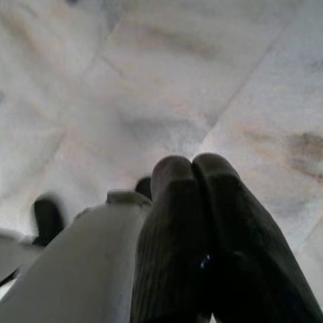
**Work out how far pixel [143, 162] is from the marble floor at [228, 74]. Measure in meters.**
0.269 m.

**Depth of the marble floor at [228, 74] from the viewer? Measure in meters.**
0.600 m.

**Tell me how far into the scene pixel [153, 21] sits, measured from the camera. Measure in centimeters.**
59.1 cm.

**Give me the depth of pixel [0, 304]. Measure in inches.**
5.2 in.

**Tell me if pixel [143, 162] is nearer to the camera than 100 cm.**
Yes.

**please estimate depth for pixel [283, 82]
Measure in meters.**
0.600 m.

